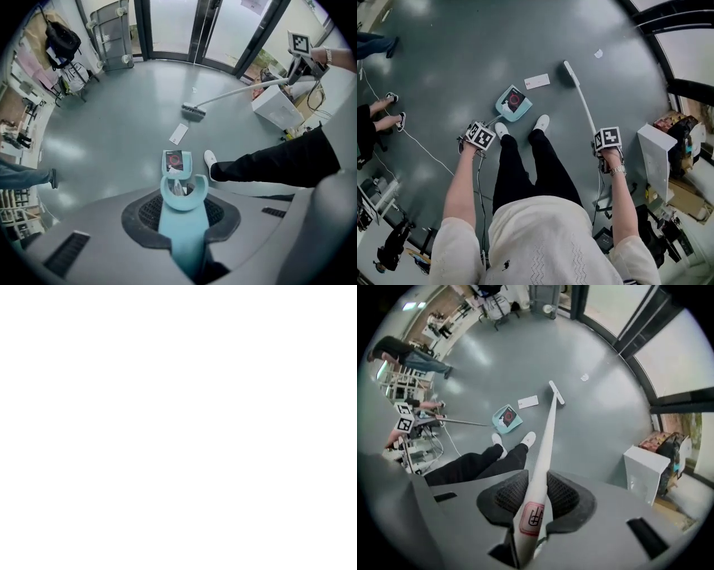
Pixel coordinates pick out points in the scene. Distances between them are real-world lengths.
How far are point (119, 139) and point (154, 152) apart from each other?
0.374m

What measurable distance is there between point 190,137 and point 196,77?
0.973 metres

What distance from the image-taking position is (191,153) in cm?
78.7

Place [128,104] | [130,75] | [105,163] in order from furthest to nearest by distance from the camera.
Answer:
[130,75] > [128,104] > [105,163]

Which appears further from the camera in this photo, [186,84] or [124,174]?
[186,84]

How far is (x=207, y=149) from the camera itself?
0.814 metres

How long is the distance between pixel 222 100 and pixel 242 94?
50.0cm

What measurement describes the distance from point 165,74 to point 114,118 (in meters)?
0.904

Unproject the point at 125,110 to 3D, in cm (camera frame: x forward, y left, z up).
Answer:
(82.7, 57.6, 35.0)

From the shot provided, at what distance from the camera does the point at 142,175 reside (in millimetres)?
691

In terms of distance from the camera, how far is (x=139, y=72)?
1.001 meters

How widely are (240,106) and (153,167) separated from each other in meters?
1.382

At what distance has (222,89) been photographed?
108.0cm

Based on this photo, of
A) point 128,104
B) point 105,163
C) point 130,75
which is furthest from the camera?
point 130,75

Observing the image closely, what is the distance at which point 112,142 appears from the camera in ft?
2.397

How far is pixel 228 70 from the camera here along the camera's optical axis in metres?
1.179

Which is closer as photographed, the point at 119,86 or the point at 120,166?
the point at 120,166

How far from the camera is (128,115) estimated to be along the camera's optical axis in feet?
2.679

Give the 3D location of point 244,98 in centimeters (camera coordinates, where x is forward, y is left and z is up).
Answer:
(110.2, -107.6, 71.9)

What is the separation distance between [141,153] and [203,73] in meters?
1.468

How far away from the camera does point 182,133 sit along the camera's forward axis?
32.64 inches

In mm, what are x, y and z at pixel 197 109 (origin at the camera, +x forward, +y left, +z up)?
(820, -191, 333)

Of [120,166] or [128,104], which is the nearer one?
[120,166]
